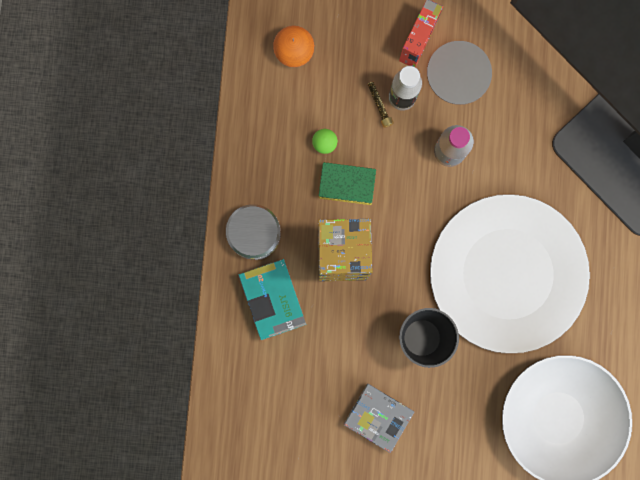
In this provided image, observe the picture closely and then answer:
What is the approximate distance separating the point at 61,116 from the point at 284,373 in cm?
128.7

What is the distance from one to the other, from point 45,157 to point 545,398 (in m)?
1.525

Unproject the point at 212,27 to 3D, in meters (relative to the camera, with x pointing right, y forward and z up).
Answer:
(-0.279, 2.605, 0.552)

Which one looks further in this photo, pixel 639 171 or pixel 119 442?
pixel 119 442

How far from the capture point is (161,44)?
260.0 centimetres

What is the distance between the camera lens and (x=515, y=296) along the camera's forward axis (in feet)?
5.203

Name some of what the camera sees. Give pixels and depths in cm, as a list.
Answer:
- sponge [347, 183]: 158.1 cm
- bottle [405, 88]: 151.1 cm

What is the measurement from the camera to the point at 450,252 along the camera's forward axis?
1584mm

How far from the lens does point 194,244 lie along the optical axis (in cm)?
254.7

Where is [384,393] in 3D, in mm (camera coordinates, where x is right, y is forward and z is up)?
(100, 1552, -238)

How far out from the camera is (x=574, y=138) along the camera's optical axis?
5.268 feet

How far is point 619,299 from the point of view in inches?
62.60

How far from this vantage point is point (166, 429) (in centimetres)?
250.1

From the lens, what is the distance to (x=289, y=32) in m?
1.573

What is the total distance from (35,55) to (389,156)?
4.409ft

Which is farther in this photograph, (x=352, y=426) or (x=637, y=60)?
(x=352, y=426)

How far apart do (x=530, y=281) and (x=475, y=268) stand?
0.089m

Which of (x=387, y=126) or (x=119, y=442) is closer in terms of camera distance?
(x=387, y=126)
